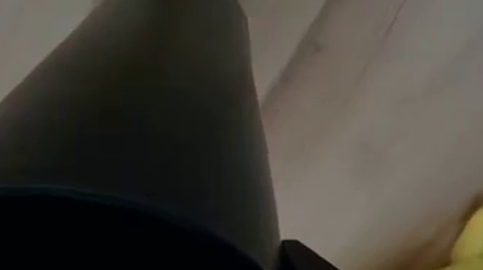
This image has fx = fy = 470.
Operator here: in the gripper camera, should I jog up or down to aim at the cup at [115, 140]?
up
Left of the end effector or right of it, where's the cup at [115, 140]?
left
